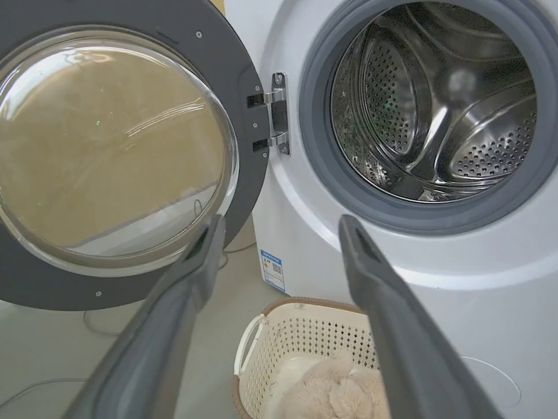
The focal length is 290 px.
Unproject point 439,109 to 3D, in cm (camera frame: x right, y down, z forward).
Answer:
(38.8, -24.3, 68.1)

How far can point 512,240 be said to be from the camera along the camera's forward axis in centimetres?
35.6

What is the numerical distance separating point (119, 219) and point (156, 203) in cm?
5.1

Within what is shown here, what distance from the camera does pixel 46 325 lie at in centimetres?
73.6

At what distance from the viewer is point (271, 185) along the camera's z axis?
0.586 metres

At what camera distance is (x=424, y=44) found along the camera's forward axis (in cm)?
64.9

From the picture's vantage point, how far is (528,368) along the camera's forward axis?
0.397 m

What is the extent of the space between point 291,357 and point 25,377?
605mm

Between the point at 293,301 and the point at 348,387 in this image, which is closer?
the point at 348,387

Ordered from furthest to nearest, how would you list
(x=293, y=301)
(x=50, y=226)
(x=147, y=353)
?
(x=293, y=301) → (x=50, y=226) → (x=147, y=353)

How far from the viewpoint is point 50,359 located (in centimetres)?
64.6

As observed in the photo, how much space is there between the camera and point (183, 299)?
0.076 m

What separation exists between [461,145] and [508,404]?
0.536m

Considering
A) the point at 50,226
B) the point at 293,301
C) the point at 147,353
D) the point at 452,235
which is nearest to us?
the point at 147,353

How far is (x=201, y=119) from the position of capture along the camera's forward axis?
1.247ft

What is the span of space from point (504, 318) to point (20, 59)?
66.8 cm

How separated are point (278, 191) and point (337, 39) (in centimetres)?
29.0

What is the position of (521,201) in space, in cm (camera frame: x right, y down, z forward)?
(28.9, -0.9, 33.2)

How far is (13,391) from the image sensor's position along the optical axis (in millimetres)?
578

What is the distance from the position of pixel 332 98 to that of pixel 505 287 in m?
0.376

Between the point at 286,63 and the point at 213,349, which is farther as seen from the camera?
the point at 213,349

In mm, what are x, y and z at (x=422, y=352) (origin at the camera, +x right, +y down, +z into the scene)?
(32, 32, 63)
